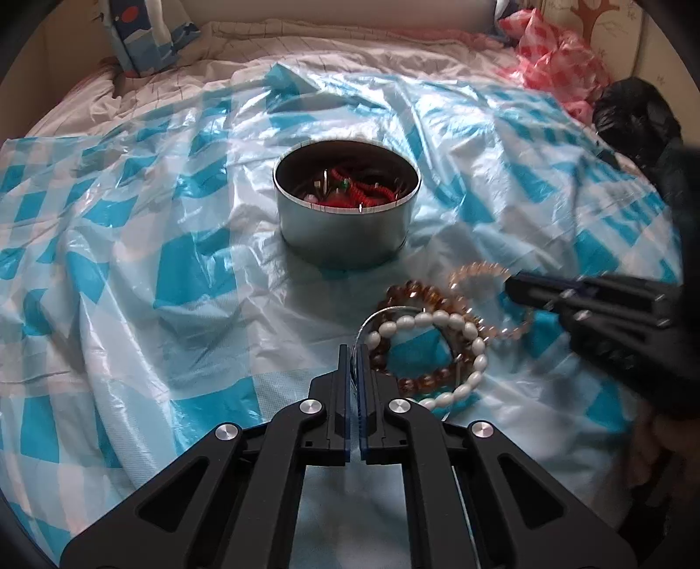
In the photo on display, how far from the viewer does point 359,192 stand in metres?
0.188

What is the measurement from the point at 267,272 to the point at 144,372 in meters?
0.098

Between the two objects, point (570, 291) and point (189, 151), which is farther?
point (189, 151)

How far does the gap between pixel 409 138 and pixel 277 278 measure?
22.2 cm

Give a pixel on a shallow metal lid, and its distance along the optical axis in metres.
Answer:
(344, 232), 0.151 metres

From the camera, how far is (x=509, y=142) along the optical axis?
0.255m

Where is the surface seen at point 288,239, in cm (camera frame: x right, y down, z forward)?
(-4.0, -3.1, 17.7)

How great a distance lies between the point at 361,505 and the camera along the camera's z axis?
0.089 meters

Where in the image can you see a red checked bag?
(556, 57)

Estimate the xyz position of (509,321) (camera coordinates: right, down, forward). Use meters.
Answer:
(0.106, 0.024, 0.154)

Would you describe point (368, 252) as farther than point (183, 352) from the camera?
Yes

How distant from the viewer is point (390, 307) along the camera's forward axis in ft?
0.525

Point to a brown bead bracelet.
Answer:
[416, 293]

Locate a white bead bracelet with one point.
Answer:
(437, 319)

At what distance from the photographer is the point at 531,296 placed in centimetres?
13.2

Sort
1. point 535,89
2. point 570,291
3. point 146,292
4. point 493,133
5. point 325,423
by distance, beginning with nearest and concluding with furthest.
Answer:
point 325,423 → point 570,291 → point 146,292 → point 493,133 → point 535,89

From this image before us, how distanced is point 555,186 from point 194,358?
0.358 meters

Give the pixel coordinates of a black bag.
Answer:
(634, 109)

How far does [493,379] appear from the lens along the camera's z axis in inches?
5.35

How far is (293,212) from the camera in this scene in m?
0.152

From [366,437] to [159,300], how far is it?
142mm

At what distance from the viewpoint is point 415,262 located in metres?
0.179

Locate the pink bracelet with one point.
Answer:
[479, 269]
